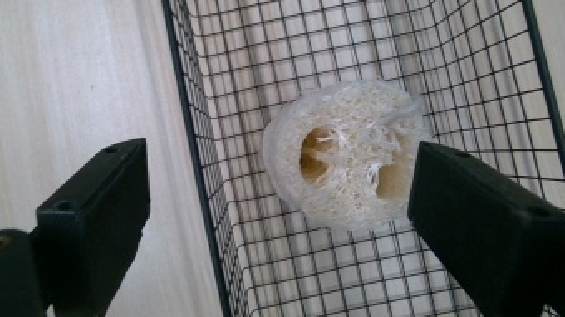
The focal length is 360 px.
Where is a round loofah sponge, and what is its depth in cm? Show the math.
Pixel: (343, 136)
Edge pixels: (272, 183), (427, 132)
Span in the image = sqrt((427 - 272)^2 + (183 - 132)^2) = 163 px
True span: about 6.3 cm
Depth = focal length * true span / span in the image = 360 * 6.3 / 163 = 13.9 cm
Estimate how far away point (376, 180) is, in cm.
14.2
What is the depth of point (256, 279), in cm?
22.0
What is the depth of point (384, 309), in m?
0.218
